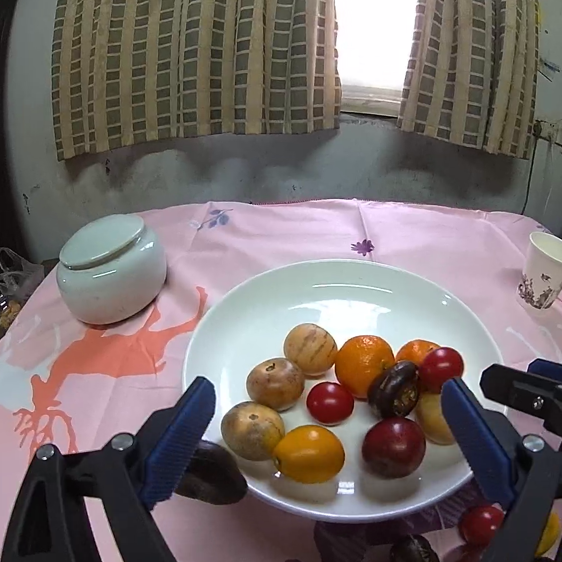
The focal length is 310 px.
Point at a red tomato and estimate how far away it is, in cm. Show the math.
Position in the image: (331, 402)
Endpoints: (313, 386), (345, 418)
Span in the image = sqrt((345 - 313)^2 + (418 - 386)^2) = 45 px
Physical span ≈ 3.1 cm
Distance from the camera = focal length * physical span / span in the image = 310 * 3.1 / 45 = 21.4 cm
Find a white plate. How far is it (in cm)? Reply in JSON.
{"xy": [347, 296], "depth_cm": 31.2}
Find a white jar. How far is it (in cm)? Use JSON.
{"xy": [112, 269], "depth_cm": 24.4}
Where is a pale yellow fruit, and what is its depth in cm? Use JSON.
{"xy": [433, 424], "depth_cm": 18.1}
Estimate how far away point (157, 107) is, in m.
0.672
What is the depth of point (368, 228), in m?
0.433
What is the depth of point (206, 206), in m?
0.463
